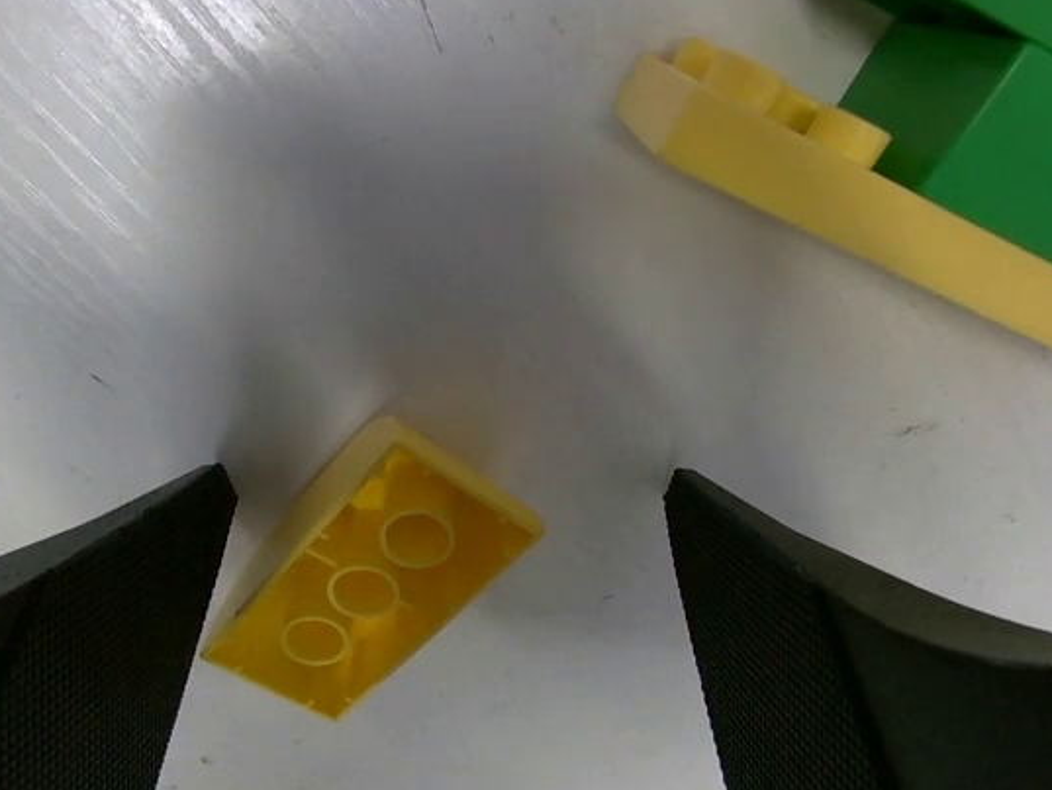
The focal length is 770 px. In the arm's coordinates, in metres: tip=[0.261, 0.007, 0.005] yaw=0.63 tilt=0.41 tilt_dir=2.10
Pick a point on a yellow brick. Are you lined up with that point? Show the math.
Yellow brick: at (371, 571)
Going straight down, the gripper lands at: (445, 480)
Offset right in the picture ≈ -0.012 m
Offset up in the picture ≈ -0.005 m
Picture right, in the arm's axes = (cos(yaw), sin(yaw)) = (cos(0.63), sin(0.63)) = (0.808, 0.589)
Picture up, in the arm's axes = (-sin(yaw), cos(yaw)) = (-0.589, 0.808)
Move = offset right × picture right + offset up × picture up = -0.012 × (0.808, 0.589) + (-0.005) × (-0.589, 0.808) = (-0.007, -0.011) m
Target = tip + move = (0.261, 0.007) + (-0.007, -0.011) = (0.254, -0.004) m
Length of the move = √((-0.007)² + (-0.011)²) = 0.013 m
Lined up (within 0.02 m)? 0.013 < 0.02, so yes
